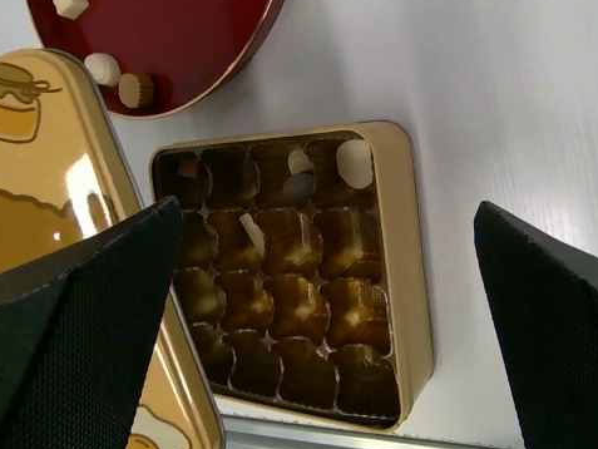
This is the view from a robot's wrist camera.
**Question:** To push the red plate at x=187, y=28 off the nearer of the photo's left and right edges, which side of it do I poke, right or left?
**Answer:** Right

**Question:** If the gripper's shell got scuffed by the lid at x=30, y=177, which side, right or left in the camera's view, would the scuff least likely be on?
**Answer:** Right

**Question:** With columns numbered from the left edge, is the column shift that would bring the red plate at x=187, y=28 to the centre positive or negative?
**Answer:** Positive

